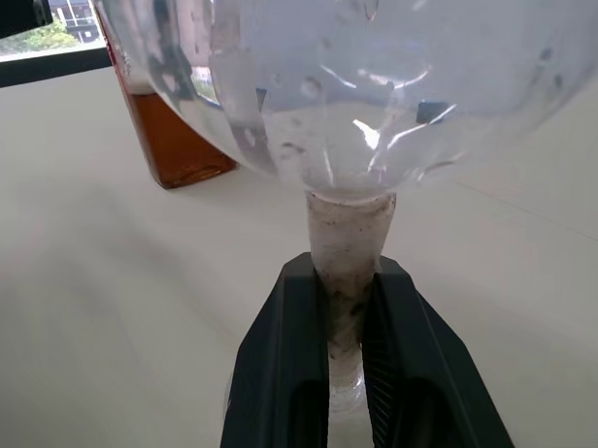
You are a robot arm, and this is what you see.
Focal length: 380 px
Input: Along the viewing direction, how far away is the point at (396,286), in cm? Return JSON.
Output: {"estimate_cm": 7.4}
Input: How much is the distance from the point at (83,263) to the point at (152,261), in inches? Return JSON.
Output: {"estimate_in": 1.5}
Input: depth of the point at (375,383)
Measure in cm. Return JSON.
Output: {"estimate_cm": 7.2}
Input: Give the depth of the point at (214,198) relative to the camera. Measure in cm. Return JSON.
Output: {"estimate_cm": 25.1}
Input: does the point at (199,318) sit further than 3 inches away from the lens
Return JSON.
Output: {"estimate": true}
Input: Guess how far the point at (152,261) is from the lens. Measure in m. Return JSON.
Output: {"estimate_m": 0.199}
